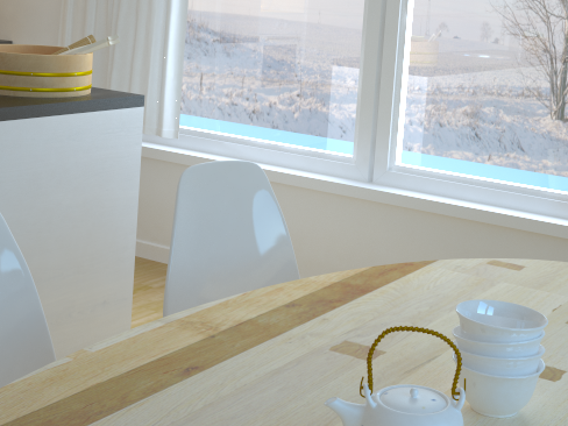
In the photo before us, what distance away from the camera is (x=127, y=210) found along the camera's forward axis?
3.66 meters

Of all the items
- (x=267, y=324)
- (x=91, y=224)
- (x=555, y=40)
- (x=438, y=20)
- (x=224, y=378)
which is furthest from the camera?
(x=438, y=20)

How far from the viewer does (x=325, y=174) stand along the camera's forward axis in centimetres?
454

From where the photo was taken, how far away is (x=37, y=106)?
10.6 feet

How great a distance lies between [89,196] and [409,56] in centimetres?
151

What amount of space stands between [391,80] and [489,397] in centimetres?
276

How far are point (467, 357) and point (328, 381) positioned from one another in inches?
10.3

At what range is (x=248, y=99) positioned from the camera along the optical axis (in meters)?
4.75

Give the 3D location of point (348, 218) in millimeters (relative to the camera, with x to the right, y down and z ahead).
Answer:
(276, 22, 4432)

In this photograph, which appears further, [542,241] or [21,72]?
[542,241]

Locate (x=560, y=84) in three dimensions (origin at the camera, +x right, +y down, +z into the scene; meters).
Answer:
(1.07, -0.49, 3.90)

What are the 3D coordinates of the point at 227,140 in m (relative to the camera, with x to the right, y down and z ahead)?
(-0.26, -0.34, 4.83)

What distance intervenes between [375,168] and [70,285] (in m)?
1.46

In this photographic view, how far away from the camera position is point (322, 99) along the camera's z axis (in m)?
4.52

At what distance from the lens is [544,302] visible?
7.53 feet

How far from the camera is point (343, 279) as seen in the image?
2382mm

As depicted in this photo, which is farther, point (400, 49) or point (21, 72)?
point (400, 49)

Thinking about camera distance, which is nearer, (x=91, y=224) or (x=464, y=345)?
(x=464, y=345)

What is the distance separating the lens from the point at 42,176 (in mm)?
3298

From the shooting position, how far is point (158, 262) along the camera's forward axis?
5043 mm

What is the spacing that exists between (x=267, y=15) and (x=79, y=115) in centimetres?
148

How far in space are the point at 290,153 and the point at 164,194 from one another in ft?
2.31

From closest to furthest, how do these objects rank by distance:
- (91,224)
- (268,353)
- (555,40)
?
(268,353) → (91,224) → (555,40)
